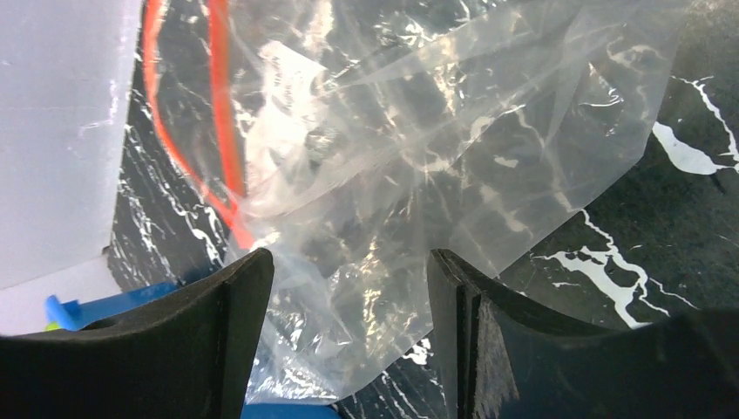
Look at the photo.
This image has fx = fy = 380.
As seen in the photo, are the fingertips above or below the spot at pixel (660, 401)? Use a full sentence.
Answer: The fingertips appear above the spot at pixel (660, 401) in the photo.
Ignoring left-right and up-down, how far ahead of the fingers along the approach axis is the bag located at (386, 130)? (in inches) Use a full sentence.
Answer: Along where the gripper points, the separation between its tips and the bag located at (386, 130) is 3.5 in.
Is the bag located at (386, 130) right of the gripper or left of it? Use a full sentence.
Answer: To bring the tool in line with the bag located at (386, 130), nudge it right.
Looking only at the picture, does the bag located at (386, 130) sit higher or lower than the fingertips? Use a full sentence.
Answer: In the picture, the bag located at (386, 130) appears higher than the fingertips.
